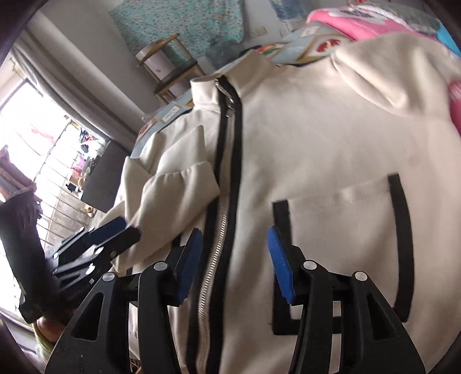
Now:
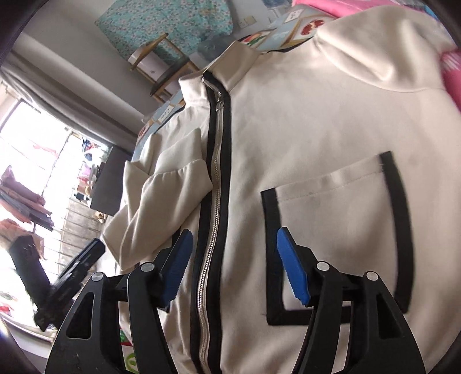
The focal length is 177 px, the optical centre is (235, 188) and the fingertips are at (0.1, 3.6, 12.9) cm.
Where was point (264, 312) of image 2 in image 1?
[270, 321]
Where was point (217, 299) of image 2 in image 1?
[220, 307]
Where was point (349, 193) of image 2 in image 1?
[358, 210]
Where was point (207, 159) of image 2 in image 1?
[215, 164]
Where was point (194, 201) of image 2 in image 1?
[199, 205]
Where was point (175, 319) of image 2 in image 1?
[171, 325]
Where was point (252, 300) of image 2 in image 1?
[259, 309]
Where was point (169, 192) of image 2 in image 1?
[172, 194]
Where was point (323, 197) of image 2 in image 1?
[334, 212]
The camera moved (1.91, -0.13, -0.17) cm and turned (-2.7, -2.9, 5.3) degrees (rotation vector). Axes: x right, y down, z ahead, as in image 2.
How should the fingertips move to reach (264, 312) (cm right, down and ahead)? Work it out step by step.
In image 1: (270, 321)
Lens distortion: too large to triangulate
Depth ≈ 11.0 cm
Right of the camera ≈ 2.2 cm
Down from the camera ≈ 9.5 cm
From the fingertips = (right, down, depth) - fingertips = (2.2, 9.5, 11.0) - (0.1, 3.6, 12.9) = (2.1, 5.9, -1.9) cm
Would closing now pinch that exact spot? no
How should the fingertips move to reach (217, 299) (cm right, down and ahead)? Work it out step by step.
In image 1: (220, 307)
Lens distortion: too large to triangulate
Depth ≈ 13.5 cm
Right of the camera ≈ -1.6 cm
Down from the camera ≈ 9.9 cm
From the fingertips = (right, down, depth) - fingertips = (-1.6, 9.9, 13.5) - (0.1, 3.6, 12.9) = (-1.7, 6.3, 0.6) cm
Would closing now pinch that exact spot? no
